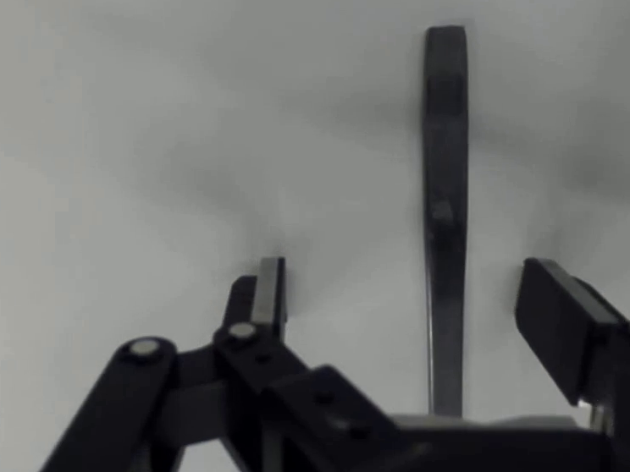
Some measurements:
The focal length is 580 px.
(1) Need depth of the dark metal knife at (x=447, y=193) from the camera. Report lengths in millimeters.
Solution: That's 160 mm.
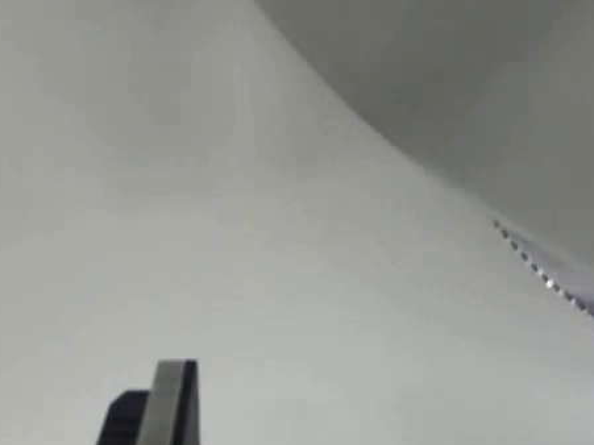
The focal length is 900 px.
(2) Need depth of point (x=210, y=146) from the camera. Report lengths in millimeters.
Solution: That's 173 mm.
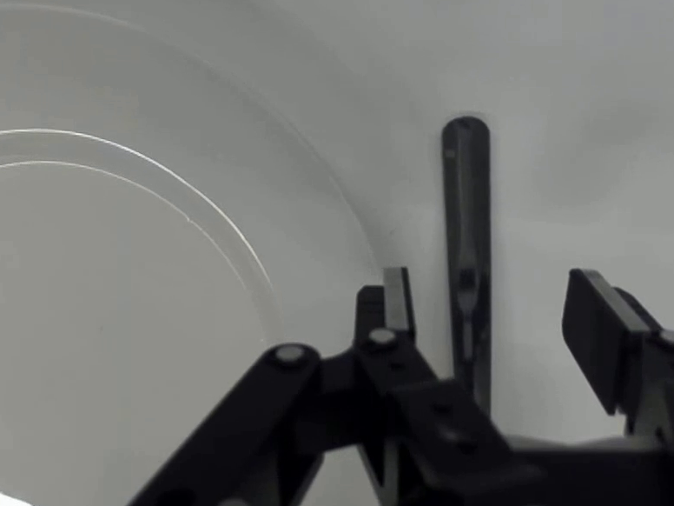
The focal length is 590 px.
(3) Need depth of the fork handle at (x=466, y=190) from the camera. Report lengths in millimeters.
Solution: That's 196 mm.
